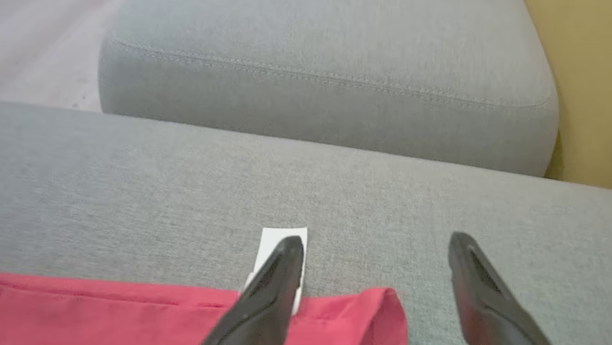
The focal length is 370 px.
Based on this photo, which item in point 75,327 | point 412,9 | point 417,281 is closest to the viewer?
point 75,327

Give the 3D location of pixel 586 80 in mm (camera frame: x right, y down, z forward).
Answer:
(345, -118, 416)

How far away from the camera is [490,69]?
39.9cm

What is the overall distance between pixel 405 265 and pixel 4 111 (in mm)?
311

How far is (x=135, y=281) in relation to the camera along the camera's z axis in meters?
0.189

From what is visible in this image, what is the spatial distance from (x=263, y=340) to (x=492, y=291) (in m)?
0.052

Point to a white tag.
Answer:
(277, 235)

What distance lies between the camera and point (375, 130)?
1.327 feet

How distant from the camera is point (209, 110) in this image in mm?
434

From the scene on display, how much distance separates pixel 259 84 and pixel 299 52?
0.180ft

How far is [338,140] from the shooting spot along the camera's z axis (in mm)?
415

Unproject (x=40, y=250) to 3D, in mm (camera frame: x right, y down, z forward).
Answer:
(-133, 40, 205)

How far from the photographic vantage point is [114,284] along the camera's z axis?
0.610 feet

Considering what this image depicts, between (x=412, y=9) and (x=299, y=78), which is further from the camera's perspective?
(x=412, y=9)

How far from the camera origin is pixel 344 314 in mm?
167

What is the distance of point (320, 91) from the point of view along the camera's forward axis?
0.408 m

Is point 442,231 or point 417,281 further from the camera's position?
point 442,231

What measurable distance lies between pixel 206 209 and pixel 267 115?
8.42 inches
